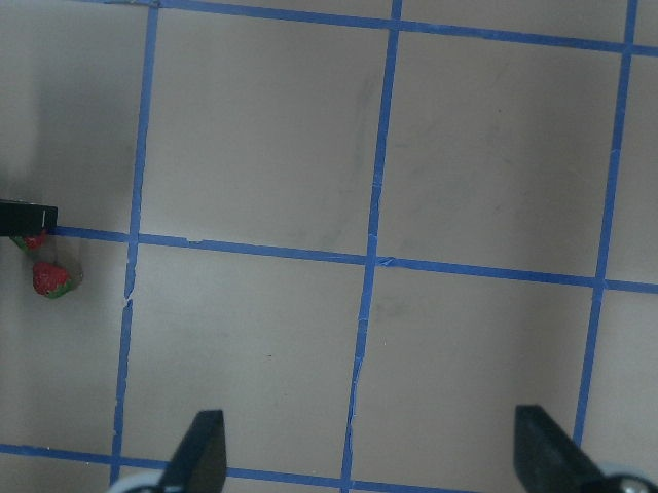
the strawberry located at 51,281 lateral side relative to the gripper: left
fingertip advance needed to reach the strawberry located at 51,281 (millimetres): 299
